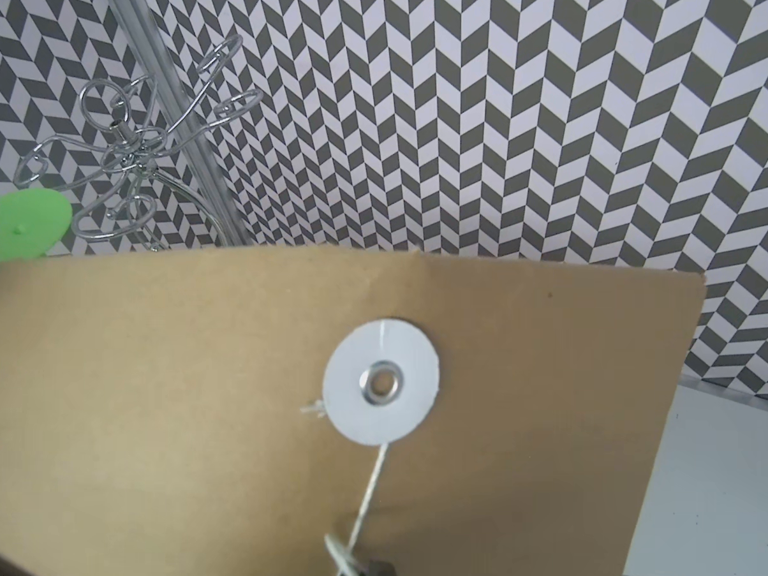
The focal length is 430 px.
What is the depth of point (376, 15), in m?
0.406
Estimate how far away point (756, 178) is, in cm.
32.7
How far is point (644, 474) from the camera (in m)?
0.103
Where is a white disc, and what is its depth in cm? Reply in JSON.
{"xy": [382, 372], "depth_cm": 8.0}
